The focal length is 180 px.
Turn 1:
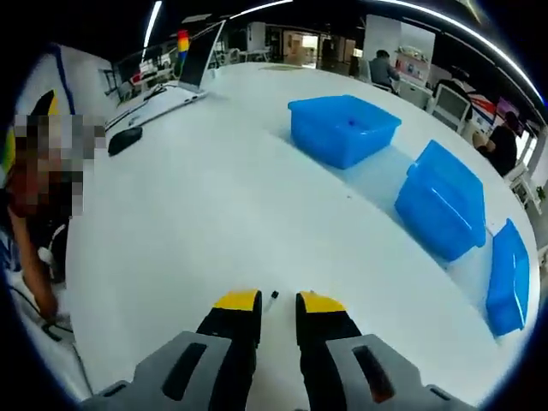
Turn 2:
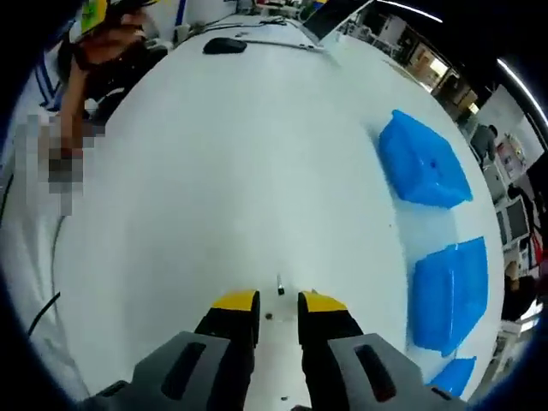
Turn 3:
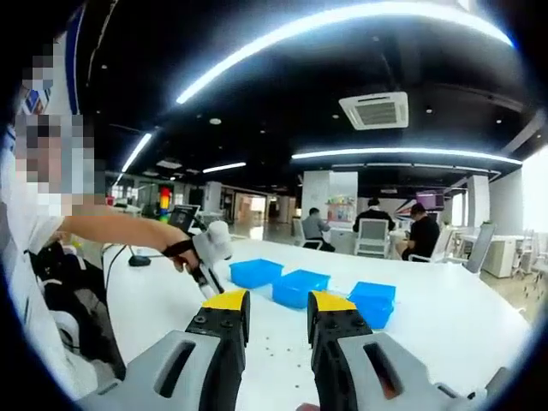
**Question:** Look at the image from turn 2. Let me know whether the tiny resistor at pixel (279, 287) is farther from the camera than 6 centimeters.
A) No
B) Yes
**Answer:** B

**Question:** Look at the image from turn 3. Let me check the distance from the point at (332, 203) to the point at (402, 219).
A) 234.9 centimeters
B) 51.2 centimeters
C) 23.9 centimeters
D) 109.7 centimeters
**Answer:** A

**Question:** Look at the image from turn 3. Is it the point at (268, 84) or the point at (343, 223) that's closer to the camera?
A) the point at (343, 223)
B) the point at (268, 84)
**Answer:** B

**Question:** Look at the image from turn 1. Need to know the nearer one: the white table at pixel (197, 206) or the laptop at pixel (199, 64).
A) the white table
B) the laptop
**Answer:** A

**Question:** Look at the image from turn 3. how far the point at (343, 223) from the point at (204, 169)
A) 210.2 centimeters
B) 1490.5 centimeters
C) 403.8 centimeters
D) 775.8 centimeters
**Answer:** C

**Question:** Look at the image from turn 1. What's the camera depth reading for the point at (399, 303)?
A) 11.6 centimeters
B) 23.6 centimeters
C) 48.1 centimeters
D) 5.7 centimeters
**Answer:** A

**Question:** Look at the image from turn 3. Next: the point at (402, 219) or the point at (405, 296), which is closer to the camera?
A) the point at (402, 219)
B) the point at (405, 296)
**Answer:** B

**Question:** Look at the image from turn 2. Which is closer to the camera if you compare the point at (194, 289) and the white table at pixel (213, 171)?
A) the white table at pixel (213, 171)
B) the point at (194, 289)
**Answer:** B

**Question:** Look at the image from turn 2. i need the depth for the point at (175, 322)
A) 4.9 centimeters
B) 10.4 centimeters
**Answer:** B

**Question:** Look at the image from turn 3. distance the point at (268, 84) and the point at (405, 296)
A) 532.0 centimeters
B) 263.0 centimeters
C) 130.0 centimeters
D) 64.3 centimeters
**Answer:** B

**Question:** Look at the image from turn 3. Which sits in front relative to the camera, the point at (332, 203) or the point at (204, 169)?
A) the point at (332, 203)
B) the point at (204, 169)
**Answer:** A

